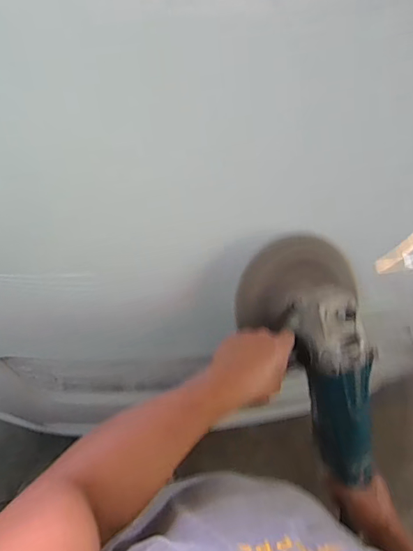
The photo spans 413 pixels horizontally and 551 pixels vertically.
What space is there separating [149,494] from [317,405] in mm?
320

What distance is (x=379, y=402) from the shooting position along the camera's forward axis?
1.481 meters

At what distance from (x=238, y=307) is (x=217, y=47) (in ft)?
1.790

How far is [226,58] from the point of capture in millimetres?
876

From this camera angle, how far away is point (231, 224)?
943 millimetres

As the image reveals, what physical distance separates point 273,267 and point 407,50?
0.763 metres

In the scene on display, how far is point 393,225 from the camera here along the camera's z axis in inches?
60.34

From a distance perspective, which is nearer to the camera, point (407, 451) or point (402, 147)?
point (402, 147)

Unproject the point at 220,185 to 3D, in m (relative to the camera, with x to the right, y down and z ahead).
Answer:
(0.031, -0.196, 0.930)

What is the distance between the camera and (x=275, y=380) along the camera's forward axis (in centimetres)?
52.8

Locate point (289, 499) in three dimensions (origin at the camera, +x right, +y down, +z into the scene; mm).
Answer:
(89, 242, 464)

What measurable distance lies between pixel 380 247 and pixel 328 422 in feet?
3.708

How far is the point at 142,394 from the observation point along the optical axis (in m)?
0.809

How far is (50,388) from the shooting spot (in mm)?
796

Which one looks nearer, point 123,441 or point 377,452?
point 123,441

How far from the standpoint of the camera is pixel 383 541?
62.6cm

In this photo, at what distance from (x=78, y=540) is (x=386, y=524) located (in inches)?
20.05

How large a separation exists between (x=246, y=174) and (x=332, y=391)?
20.04 inches

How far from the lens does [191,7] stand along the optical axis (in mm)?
808

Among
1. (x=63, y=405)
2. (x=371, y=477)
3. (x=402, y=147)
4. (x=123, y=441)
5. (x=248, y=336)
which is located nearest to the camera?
(x=123, y=441)

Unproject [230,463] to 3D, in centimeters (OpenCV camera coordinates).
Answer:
(7.5, 58.5, 133.7)

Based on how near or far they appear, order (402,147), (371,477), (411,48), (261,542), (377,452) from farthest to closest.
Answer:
(377,452) > (402,147) > (411,48) > (371,477) > (261,542)

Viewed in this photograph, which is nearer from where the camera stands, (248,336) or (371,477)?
(248,336)
